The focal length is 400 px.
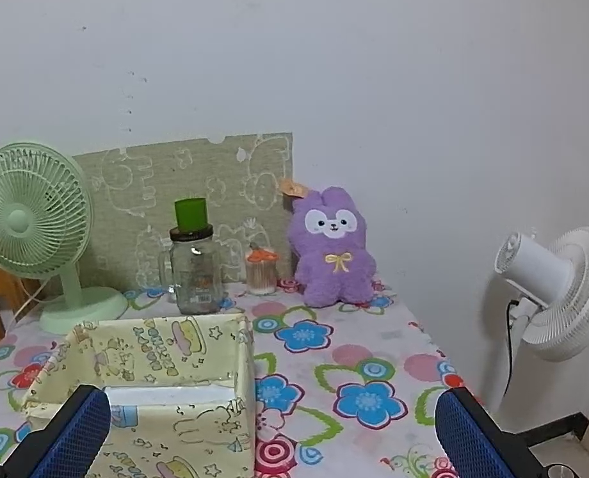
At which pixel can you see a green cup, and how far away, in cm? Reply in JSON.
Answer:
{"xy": [191, 214], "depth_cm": 60.2}

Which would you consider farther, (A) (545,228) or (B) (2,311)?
(A) (545,228)

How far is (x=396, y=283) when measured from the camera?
81.8cm

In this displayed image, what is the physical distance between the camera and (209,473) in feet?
0.93

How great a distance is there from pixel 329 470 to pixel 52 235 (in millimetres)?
476

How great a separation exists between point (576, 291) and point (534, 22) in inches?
24.12

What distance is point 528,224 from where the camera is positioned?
82.5 centimetres

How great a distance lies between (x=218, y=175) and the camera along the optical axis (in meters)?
0.72

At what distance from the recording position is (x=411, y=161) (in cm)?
75.6

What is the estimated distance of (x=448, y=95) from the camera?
2.391 ft

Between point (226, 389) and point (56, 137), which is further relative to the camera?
point (56, 137)

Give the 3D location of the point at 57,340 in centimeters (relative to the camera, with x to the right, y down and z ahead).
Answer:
(-38.6, 15.8, 54.4)

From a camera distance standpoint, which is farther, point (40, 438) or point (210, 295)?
point (210, 295)

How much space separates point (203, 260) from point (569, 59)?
97.0cm

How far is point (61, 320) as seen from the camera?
57.9 centimetres

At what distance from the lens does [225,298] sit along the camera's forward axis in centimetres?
69.0

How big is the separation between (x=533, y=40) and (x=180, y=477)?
3.384ft

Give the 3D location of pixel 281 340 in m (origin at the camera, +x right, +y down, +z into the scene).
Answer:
(-0.018, 0.142, 0.538)

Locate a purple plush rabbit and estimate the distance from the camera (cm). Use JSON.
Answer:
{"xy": [333, 249], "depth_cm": 64.8}

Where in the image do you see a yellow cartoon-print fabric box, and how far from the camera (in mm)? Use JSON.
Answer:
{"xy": [173, 441], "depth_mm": 267}

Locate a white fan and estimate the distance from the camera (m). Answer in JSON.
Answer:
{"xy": [563, 290], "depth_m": 0.643}

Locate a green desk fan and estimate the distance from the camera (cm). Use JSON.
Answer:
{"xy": [35, 230], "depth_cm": 47.9}
